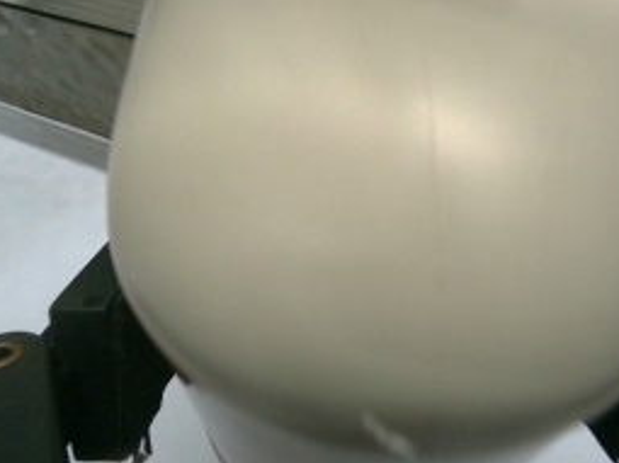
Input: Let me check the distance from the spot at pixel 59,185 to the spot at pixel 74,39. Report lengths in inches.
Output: Looks like 3.0 in.
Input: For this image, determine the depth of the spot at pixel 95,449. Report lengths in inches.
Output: Roughly 2.8 in from the viewpoint.
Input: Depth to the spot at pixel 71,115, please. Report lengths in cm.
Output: Roughly 28.8 cm.
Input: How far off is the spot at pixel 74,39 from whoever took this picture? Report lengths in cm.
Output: The depth is 23.5 cm.
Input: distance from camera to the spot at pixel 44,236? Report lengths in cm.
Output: I'd estimate 25.4 cm.
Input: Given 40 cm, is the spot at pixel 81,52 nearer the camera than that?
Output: Yes
